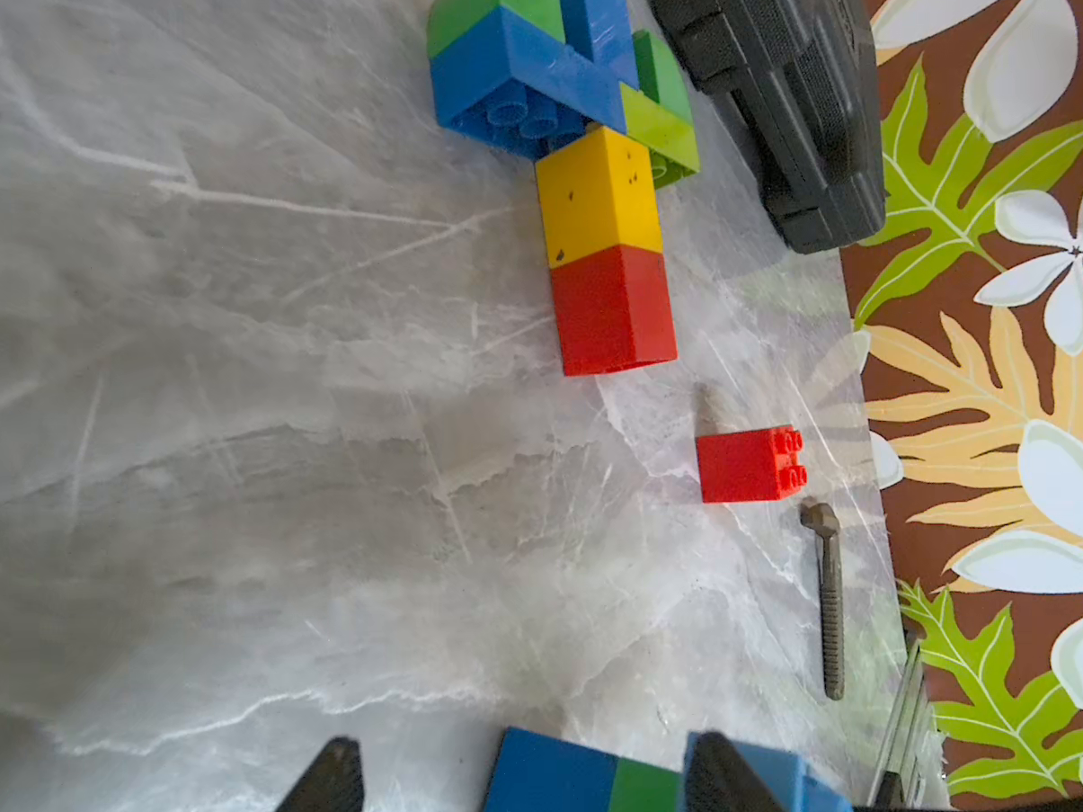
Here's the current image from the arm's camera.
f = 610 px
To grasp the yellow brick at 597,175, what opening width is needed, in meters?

approximately 0.042 meters

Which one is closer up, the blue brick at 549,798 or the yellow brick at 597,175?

the blue brick

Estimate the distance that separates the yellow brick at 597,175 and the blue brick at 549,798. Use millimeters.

approximately 184 millimeters

